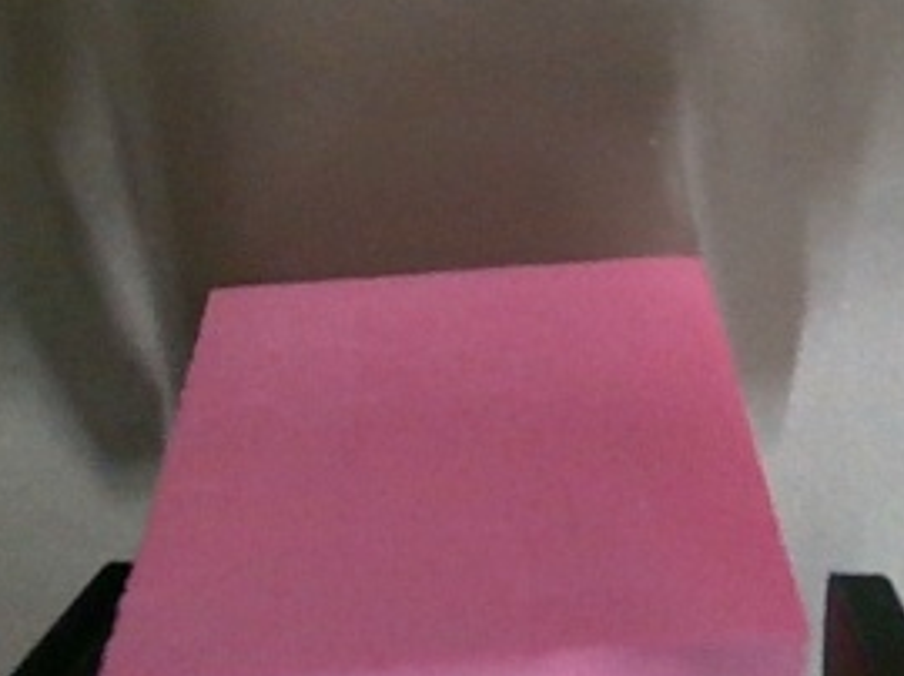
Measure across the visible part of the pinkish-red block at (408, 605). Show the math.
Real span ~ 5.8 cm
Opposite edges: (125, 605), (798, 605)
Span in the image = 798 - 125 = 673 px
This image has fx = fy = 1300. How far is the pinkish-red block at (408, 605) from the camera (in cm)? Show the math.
Distance from the camera = focal length * real span / span in the image = 1300 * 5.8 / 673 = 11.2 cm
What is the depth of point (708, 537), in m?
0.115
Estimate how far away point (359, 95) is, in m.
0.144
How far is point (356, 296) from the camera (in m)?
0.152
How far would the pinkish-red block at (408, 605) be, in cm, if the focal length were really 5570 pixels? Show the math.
Distance from the camera = focal length * real span / span in the image = 5570 * 5.8 / 673 = 48.0 cm
